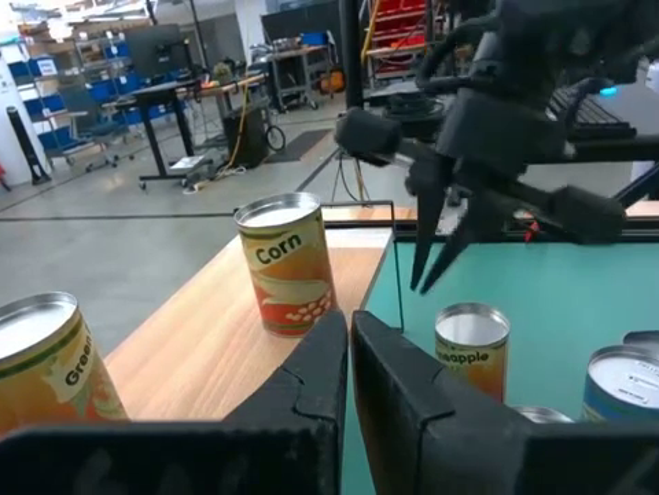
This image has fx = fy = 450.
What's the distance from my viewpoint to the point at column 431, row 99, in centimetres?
The point at column 431, row 99 lies at roughly 115.7 cm from the camera.
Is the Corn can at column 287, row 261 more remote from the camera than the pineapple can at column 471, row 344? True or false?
False
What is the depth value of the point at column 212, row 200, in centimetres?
In camera coordinates, the point at column 212, row 200 has a depth of 380.4 cm.
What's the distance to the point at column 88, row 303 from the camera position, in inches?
From where the picture was taken, the point at column 88, row 303 is about 97.5 in away.
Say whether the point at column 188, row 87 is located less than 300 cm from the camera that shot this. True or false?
False
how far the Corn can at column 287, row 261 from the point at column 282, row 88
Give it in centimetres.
Taking depth into account, the Corn can at column 287, row 261 and the point at column 282, row 88 are 574.0 cm apart.
